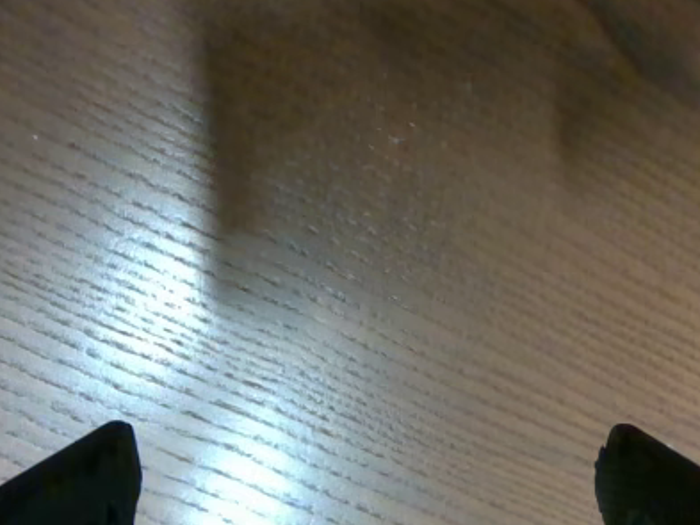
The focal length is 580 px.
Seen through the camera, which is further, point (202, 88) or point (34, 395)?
point (34, 395)

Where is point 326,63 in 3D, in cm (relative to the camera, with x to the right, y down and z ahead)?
(-0.5, -4.5, 13.1)

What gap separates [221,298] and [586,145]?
98mm

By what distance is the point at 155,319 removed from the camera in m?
0.15

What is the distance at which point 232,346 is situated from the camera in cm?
15.0

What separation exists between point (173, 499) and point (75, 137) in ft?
0.33

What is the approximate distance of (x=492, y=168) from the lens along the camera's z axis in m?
0.14

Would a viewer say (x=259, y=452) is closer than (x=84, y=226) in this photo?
No

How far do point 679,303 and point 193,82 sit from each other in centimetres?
13.7

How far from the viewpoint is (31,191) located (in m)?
0.14

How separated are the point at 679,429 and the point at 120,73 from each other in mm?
177

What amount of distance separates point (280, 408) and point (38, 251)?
72 mm

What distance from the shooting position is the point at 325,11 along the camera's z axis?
0.418ft

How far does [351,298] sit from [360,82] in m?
0.05

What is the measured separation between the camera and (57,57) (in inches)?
5.00

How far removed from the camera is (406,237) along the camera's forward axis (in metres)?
0.14

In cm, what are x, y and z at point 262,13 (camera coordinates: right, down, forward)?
(-1.9, -5.5, 12.7)

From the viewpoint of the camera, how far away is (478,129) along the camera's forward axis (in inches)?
5.39

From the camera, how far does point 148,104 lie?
0.13m

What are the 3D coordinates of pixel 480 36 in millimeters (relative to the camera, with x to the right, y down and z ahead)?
(30, -52, 131)

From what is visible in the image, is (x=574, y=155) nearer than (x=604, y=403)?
Yes
